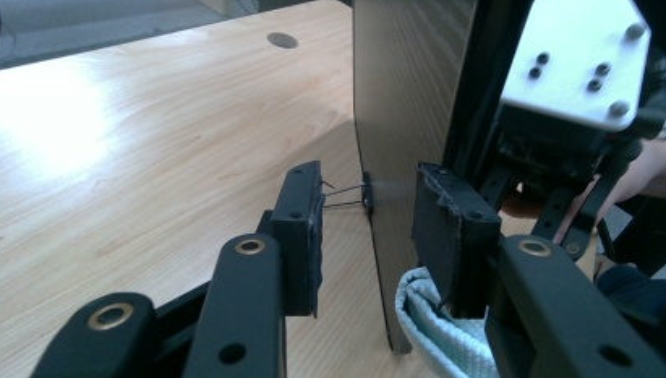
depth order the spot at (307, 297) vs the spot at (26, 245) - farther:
The spot at (26, 245).
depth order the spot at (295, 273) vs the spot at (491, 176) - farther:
The spot at (491, 176).
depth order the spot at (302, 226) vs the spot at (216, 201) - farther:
The spot at (216, 201).
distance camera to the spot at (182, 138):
14.0 inches.
